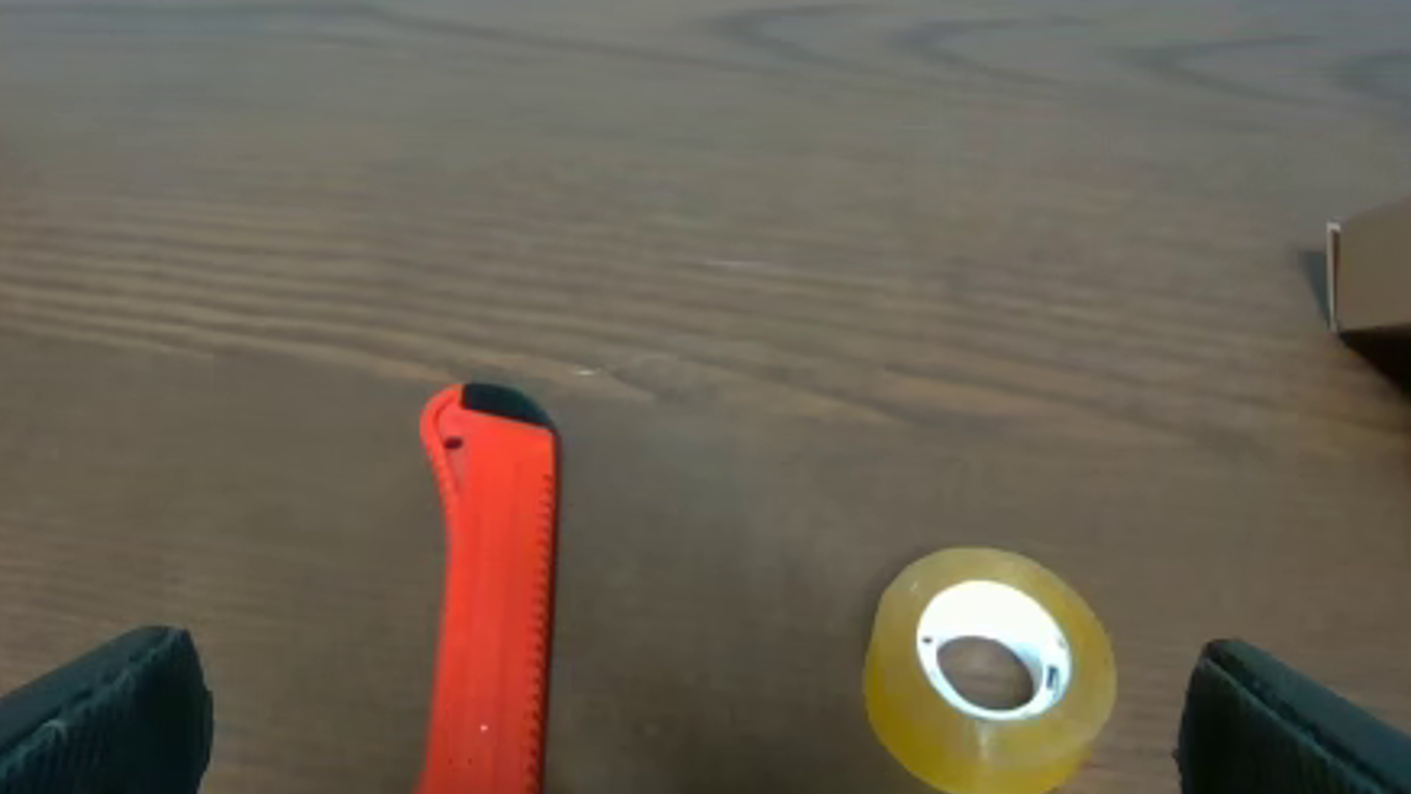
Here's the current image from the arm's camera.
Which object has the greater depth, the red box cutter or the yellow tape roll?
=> The red box cutter is the farther one.
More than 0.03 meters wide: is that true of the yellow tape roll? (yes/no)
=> yes
